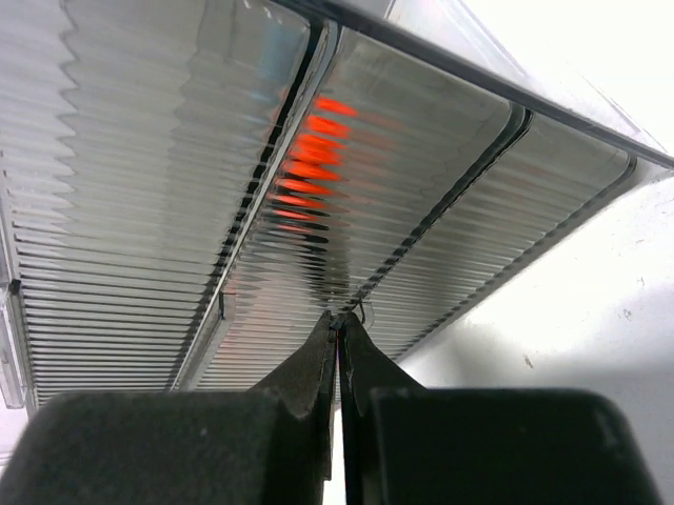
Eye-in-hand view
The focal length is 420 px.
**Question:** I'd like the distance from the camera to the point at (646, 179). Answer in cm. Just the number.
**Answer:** 12.1

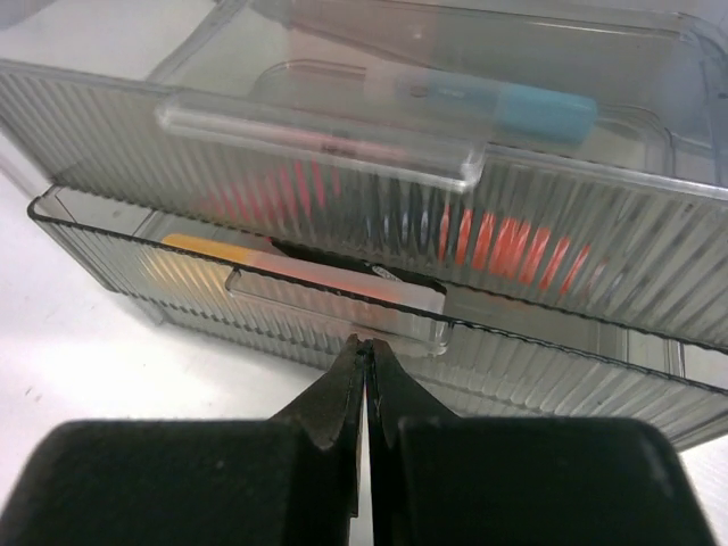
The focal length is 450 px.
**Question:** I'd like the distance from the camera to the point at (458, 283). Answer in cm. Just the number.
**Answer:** 12.7

